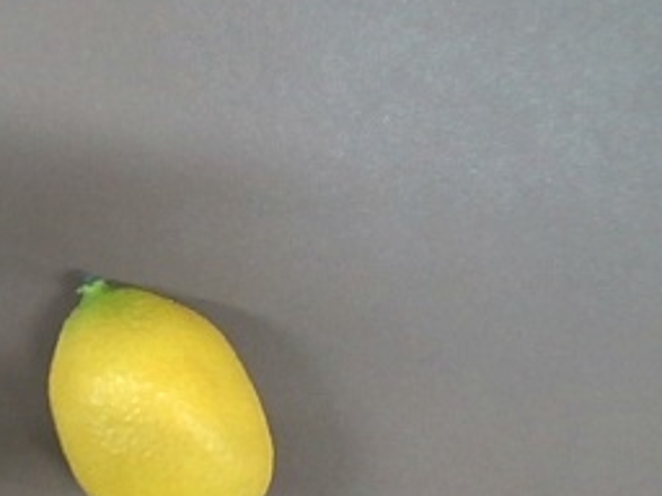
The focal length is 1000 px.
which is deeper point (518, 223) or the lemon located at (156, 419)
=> Of point (518, 223) and the lemon located at (156, 419), the camera is farther from point (518, 223).
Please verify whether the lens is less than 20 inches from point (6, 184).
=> yep
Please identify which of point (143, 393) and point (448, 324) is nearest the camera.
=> Checking point (143, 393) against point (448, 324), the one with less depth is point (143, 393).
